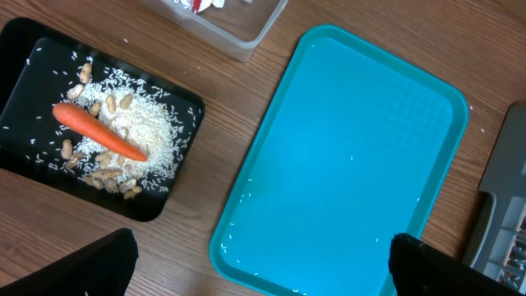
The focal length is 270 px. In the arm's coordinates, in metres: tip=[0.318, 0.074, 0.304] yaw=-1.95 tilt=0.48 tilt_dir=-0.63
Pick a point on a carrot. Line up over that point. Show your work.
Carrot: at (70, 114)
Going straight down, the gripper lands at: (235, 171)
Gap right in the image: about -0.219 m
Gap up in the image: about 0.076 m
Image right, in the arm's axes = (cos(yaw), sin(yaw)) = (cos(-1.95), sin(-1.95)) = (-0.370, -0.929)
Image up, in the arm's axes = (-sin(yaw), cos(yaw)) = (0.929, -0.370)
Move = gap right * image right + gap up * image up = -0.219 * (-0.370, -0.929) + 0.076 * (0.929, -0.370) = (0.152, 0.175) m
New position = tip + move = (0.318, 0.074) + (0.152, 0.175) = (0.470, 0.249) m
Distance to move = sqrt(0.152^2 + 0.175^2) = 0.232 m
Lined up to begin with (within 0.02 m)? 0.232 >= 0.02, so no
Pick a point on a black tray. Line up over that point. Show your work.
Black tray: at (31, 86)
Going straight down, the gripper lands at: (235, 171)
Gap right in the image: about -0.285 m
Gap up in the image: about 0.117 m
Image right, in the arm's axes = (cos(yaw), sin(yaw)) = (cos(-1.95), sin(-1.95)) = (-0.370, -0.929)
Image up, in the arm's axes = (-sin(yaw), cos(yaw)) = (0.929, -0.370)
Move = gap right * image right + gap up * image up = -0.285 * (-0.370, -0.929) + 0.117 * (0.929, -0.370) = (0.214, 0.221) m
New position = tip + move = (0.318, 0.074) + (0.214, 0.221) = (0.532, 0.295) m
Distance to move = sqrt(0.214^2 + 0.221^2) = 0.308 m
Lined up to begin with (within 0.02 m)? 0.308 >= 0.02, so no
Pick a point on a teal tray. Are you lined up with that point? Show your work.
Teal tray: at (349, 159)
Going straight down, the gripper lands at: (235, 171)
Gap right in the image: about 0.179 m
Gap up in the image: about 0.022 m
Image right, in the arm's axes = (cos(yaw), sin(yaw)) = (cos(-1.95), sin(-1.95)) = (-0.370, -0.929)
Image up, in the arm's axes = (-sin(yaw), cos(yaw)) = (0.929, -0.370)
Move = gap right * image right + gap up * image up = 0.179 * (-0.370, -0.929) + 0.022 * (0.929, -0.370) = (-0.046, -0.174) m
New position = tip + move = (0.318, 0.074) + (-0.046, -0.174) = (0.272, -0.100) m
Distance to move = sqrt((-0.046)^2 + (-0.174)^2) = 0.180 m
Lined up (within 0.02 m)? 0.180 >= 0.02, so no
